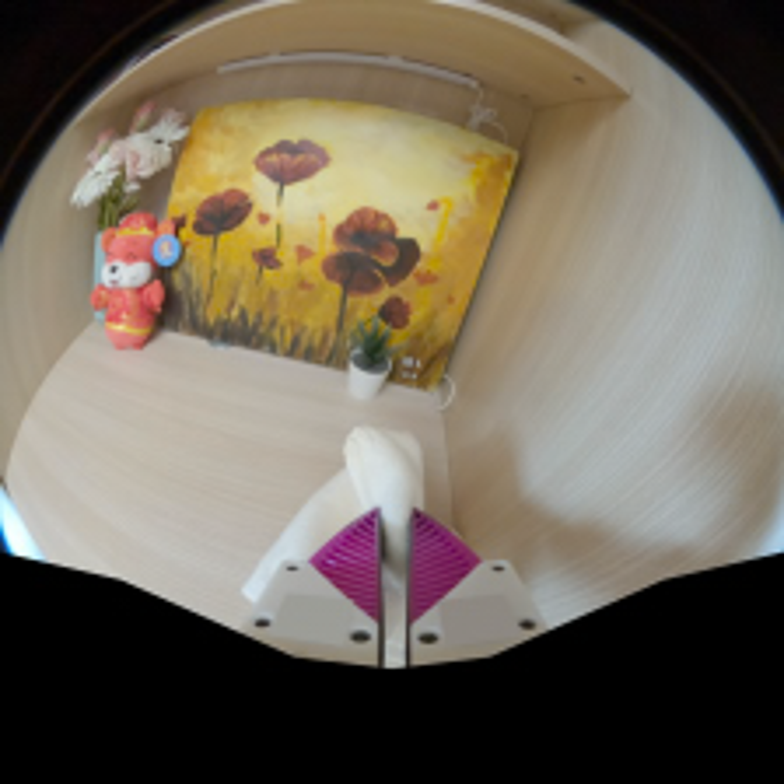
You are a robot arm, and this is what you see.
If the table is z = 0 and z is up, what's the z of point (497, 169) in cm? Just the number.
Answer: 34.8
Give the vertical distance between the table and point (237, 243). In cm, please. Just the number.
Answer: 16.5
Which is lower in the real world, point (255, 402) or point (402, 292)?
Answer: point (255, 402)
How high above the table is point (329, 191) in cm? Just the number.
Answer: 25.3
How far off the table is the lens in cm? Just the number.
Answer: 30.4
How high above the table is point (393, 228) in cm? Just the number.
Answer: 22.3
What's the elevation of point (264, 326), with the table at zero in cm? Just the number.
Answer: 4.9
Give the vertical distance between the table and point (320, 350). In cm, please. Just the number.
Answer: 3.0
